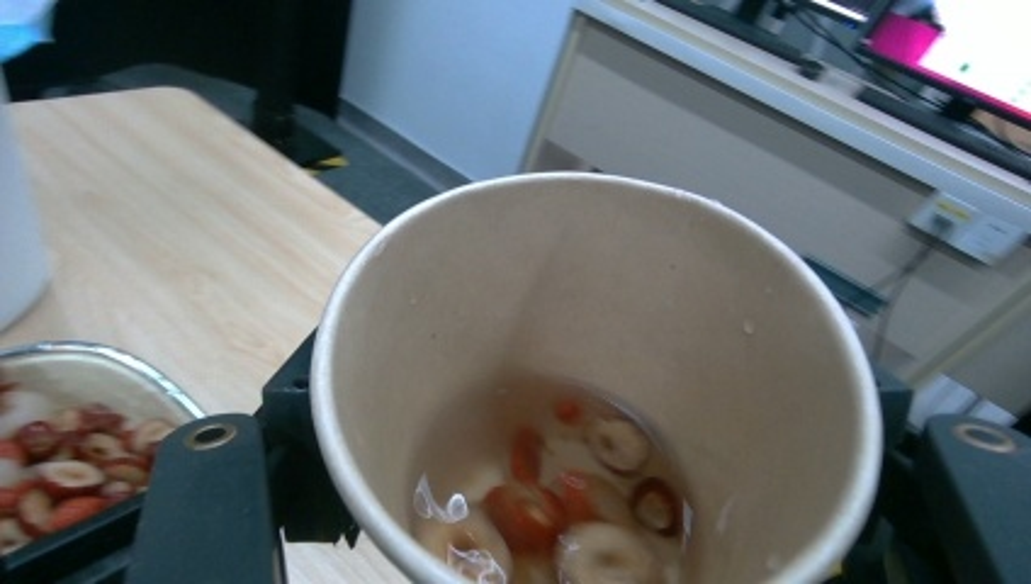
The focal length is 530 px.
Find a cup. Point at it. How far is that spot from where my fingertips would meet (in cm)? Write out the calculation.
Where the fingertips would meet: at (555, 332), depth ~ 11.2 cm
Cup: at (592, 278), depth ~ 11.3 cm
Forward = object depth - fingertip depth = 11.3 - 11.2 = 0.1 cm
Right of the fingertips ~ 0.8 cm
Down from the fingertips ~ -1.1 cm
Straight-line distance = sqrt(forward**2 + right**2 + down**2) = sqrt(0.1**2 + 0.8**2 + (-1.1)**2) = 1.4 cm
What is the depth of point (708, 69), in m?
1.232
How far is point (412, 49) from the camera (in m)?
1.664
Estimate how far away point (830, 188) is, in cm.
121.9
